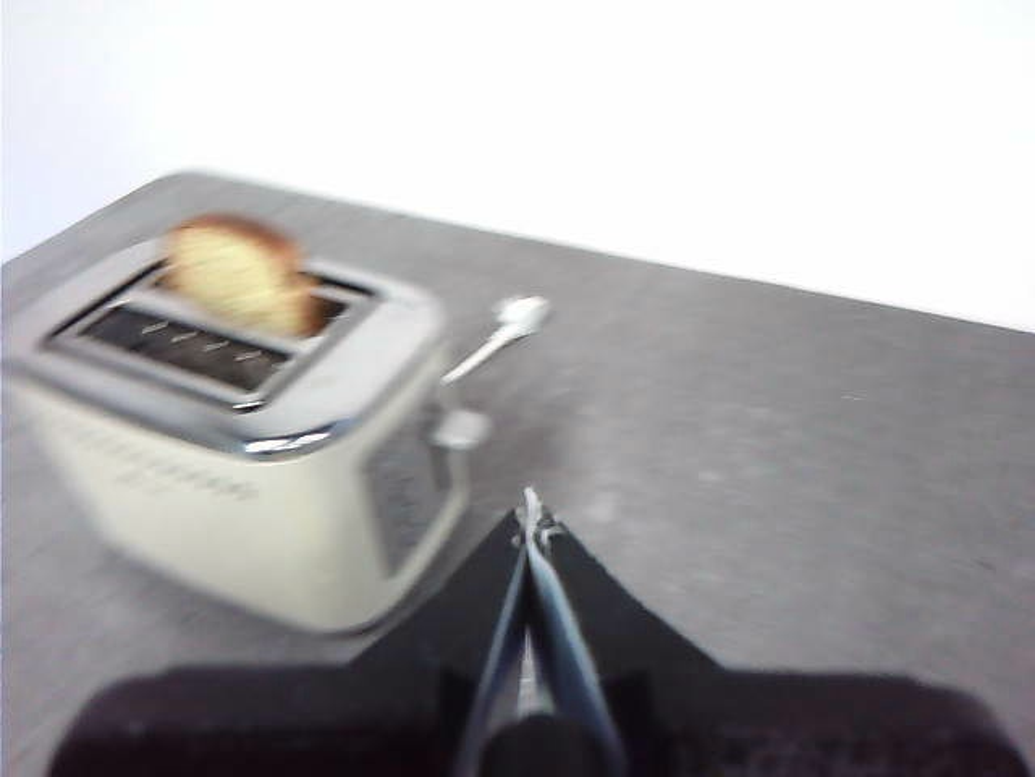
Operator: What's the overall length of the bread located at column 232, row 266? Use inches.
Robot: close to 4.0 inches
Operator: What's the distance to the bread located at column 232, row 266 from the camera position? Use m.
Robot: Around 0.438 meters.
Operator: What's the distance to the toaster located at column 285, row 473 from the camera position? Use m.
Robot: Around 0.363 meters.
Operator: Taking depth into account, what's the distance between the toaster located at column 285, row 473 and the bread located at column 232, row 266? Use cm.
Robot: It's about 14.9 centimeters.
